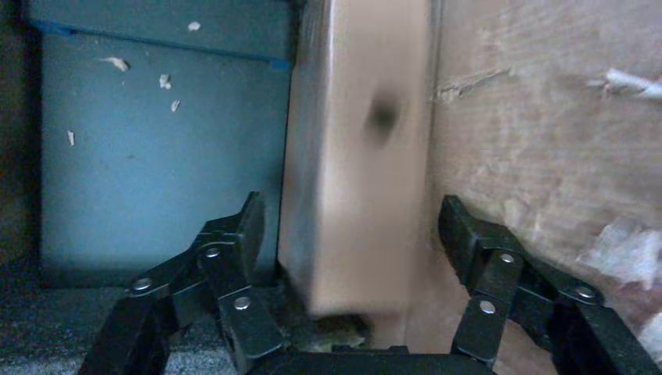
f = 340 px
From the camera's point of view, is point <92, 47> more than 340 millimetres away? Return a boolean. False
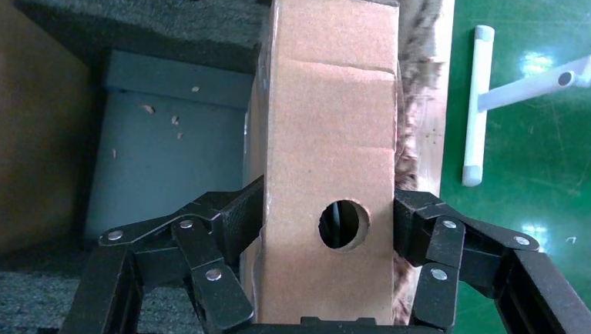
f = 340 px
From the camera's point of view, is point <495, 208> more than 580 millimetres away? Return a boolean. True
